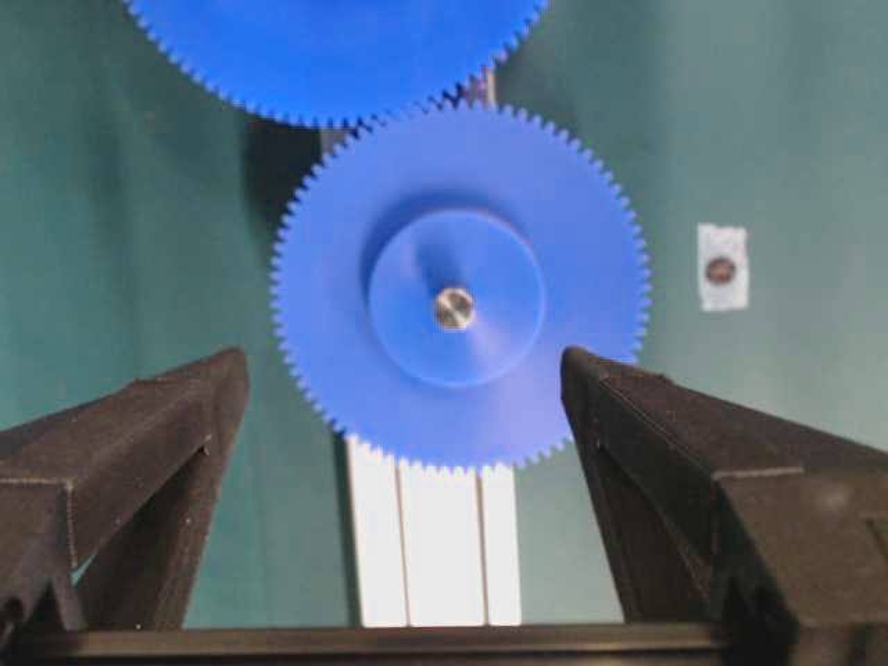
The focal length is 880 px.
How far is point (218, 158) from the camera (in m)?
0.333
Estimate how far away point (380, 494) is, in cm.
32.7
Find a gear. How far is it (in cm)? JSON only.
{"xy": [418, 208], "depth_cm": 27.8}
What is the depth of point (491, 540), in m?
0.332
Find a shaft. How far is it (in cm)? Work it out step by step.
Pixel: (455, 308)
Opposite edges: (455, 287), (455, 329)
Apparent size = 329 - 287 = 42 px
True size ≈ 1.2 cm
Distance from the camera = focal length * true size / apparent size = 880 * 1.2 / 42 = 25.1 cm
